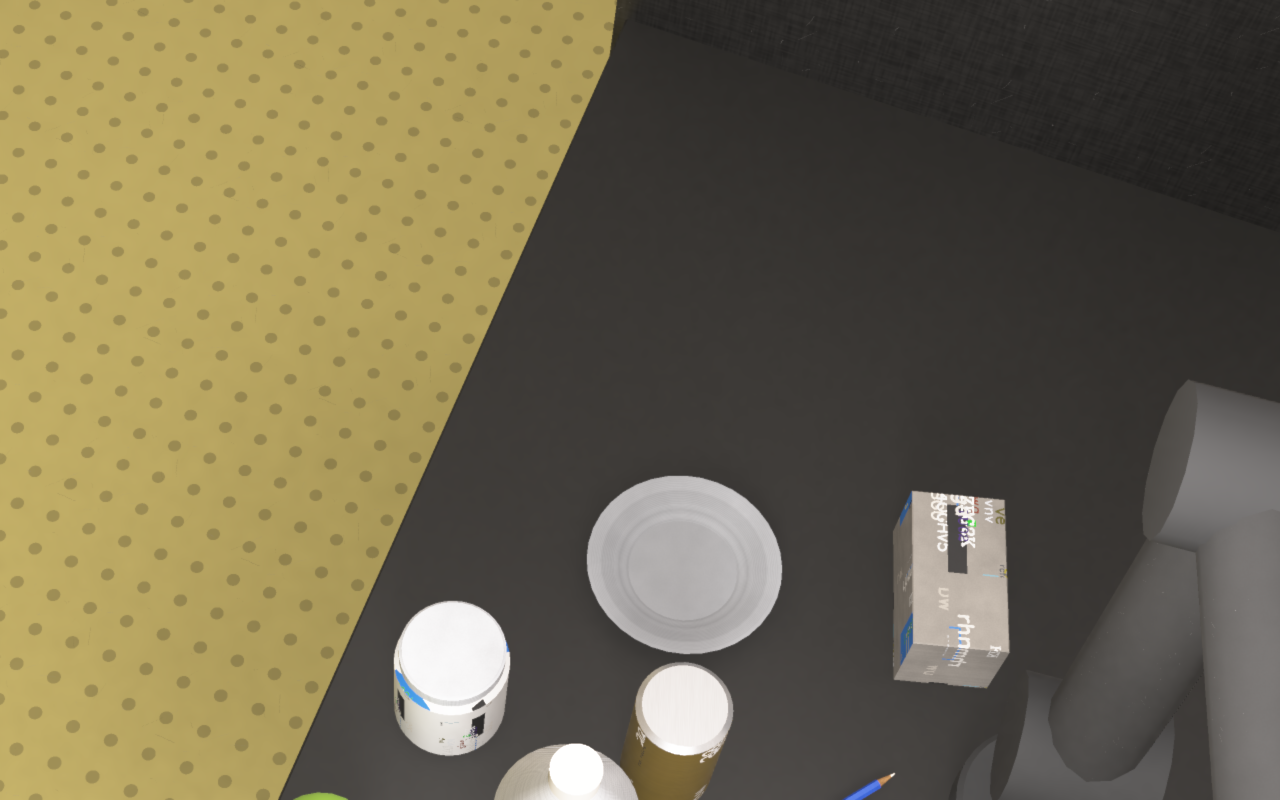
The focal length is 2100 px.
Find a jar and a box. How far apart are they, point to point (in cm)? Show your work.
Jar: pixel (451, 678), depth ≈ 141.6 cm
Box: pixel (950, 590), depth ≈ 152.6 cm
Offset in the image plane ≈ 35.6 cm
Depth offset = 152.6 − 141.6 = 11.0 cm
Distance = √(offset in the image plane² + depth offset²) = √(35.6² + 11.0²) = 37.3 cm
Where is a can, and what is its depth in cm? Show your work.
Pixel: (676, 732)
Edges: (630, 722), (722, 746)
Apparent size = √((722 − 630)² + (746 − 722)²) = 95 px
Physical size ≈ 6.3 cm
Depth = focal length × physical size / apparent size = 2100 × 6.3 / 95 = 139.3 cm
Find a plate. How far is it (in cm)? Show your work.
Pixel: (684, 564)
Edges: (587, 565), (781, 565)
Apparent size = 781 − 587 = 194 px
Physical size ≈ 14.6 cm
Depth = focal length × physical size / apparent size = 2100 × 14.6 / 194 = 158.0 cm
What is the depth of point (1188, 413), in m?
1.122
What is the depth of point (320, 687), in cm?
216.4
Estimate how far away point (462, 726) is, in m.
1.446
